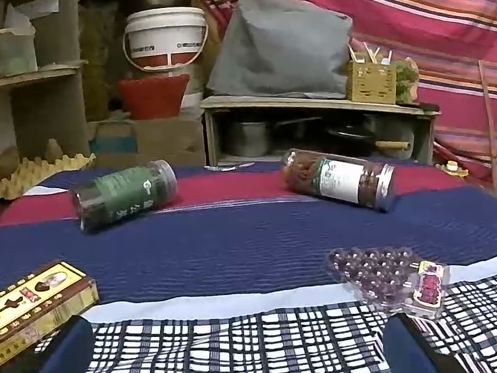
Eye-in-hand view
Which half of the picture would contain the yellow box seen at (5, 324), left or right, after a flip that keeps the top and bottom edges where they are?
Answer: Right.
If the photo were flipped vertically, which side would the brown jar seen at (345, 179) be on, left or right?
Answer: Right.
